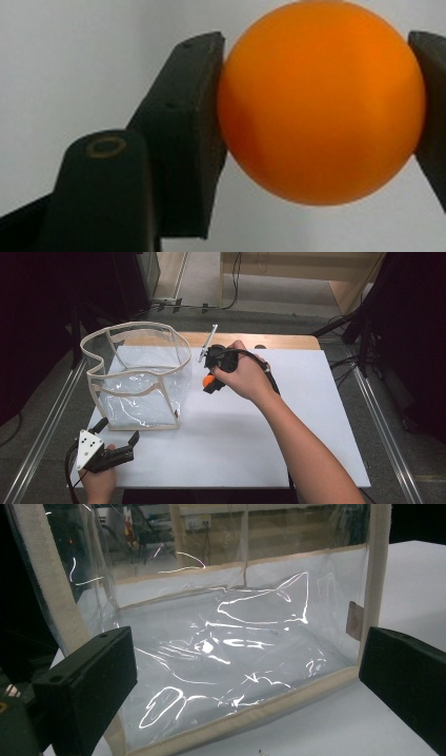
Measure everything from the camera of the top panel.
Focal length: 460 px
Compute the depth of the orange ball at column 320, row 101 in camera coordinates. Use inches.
It's roughly 3.3 inches from the lens.
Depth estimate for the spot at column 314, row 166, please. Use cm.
I'd say 8.7 centimeters.
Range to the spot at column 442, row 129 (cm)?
Approximately 8.4 centimeters.
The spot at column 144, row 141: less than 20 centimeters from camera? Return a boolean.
True
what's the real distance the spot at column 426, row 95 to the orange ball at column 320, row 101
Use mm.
Roughly 25 millimeters in a straight line.
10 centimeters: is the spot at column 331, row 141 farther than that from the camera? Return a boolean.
False
